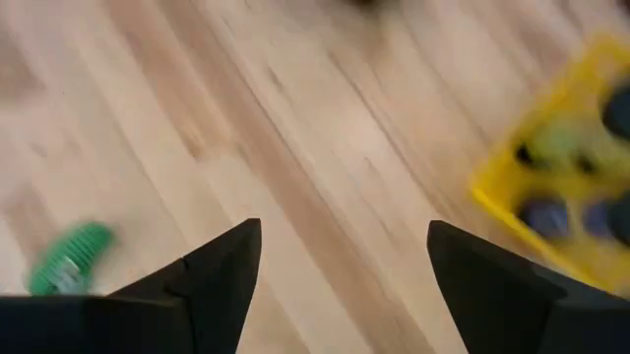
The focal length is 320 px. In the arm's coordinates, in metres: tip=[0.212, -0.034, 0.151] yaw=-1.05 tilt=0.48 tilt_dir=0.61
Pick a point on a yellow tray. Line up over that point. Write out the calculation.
Yellow tray: pixel (592, 259)
Going straight down, the gripper lands at: (336, 223)
Gap right in the image ≈ 0.209 m
Gap up in the image ≈ -0.028 m
Image right, in the arm's axes = (cos(yaw), sin(yaw)) = (cos(-1.05), sin(-1.05)) = (0.498, -0.867)
Image up, in the arm's axes = (-sin(yaw), cos(yaw)) = (0.867, 0.498)
Move = gap right * image right + gap up * image up = 0.209 * (0.498, -0.867) + (-0.028) * (0.867, 0.498) = (0.080, -0.195) m
New position = tip + move = (0.212, -0.034) + (0.080, -0.195) = (0.292, -0.229) m
Length of the move = sqrt(0.080^2 + (-0.195)^2) = 0.211 m
Lined up to begin with (within 0.02 m)? 0.211 >= 0.02, so no
